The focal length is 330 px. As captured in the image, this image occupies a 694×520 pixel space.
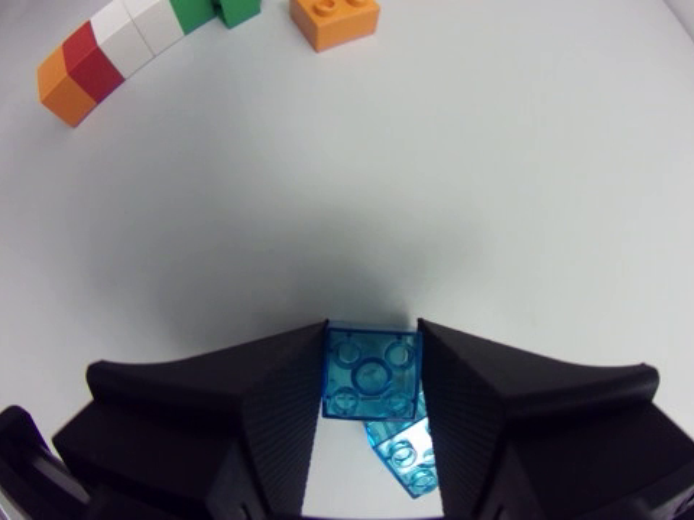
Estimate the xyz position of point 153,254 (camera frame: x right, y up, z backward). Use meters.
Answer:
(-0.079, 0.001, -0.118)

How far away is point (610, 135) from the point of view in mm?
138

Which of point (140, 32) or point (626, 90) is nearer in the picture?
point (140, 32)

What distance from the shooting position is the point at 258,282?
12.0cm

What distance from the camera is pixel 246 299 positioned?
0.119m

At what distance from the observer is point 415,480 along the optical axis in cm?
10.1

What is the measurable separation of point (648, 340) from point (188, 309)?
24.4 cm

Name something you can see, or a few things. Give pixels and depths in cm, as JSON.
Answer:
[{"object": "blue brick", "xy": [367, 367], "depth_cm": 10.7}]

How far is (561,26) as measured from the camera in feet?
0.469

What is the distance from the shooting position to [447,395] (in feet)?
0.235

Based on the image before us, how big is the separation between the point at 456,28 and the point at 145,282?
192mm

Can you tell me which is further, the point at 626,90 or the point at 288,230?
the point at 626,90

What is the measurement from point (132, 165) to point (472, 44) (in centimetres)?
17.5

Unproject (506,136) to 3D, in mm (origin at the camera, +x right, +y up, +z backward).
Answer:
(73, 57, -132)

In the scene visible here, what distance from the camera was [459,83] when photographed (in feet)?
0.433

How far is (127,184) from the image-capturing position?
0.119m

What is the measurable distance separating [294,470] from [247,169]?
0.346 feet
